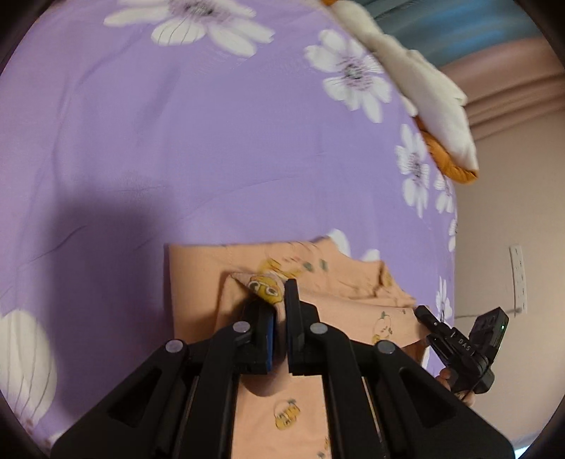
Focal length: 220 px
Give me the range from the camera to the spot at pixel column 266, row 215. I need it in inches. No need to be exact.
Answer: 6 in.
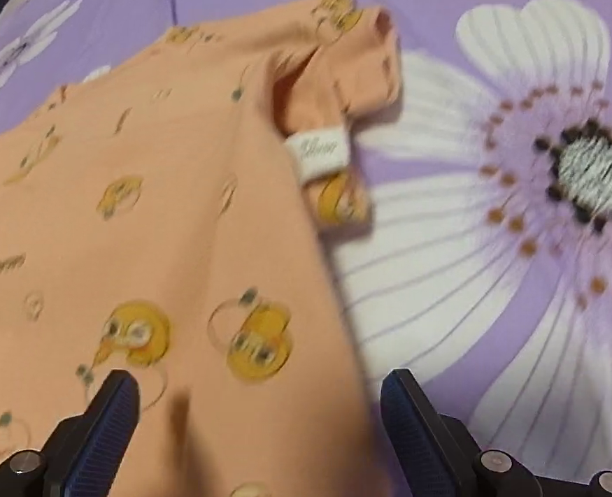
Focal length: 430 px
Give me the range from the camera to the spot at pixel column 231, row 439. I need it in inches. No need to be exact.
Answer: 5 in.
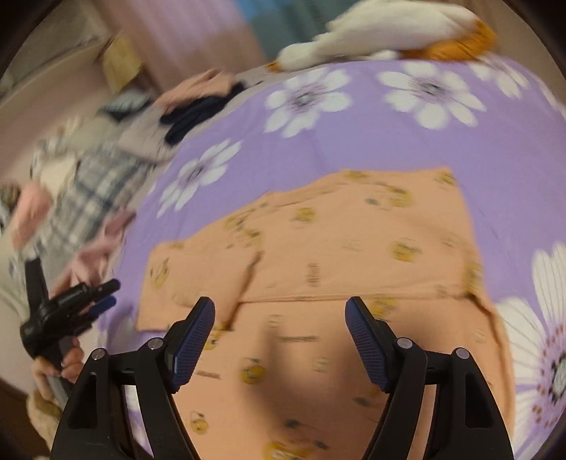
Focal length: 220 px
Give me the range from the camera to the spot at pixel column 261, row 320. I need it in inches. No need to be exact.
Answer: 8 in.
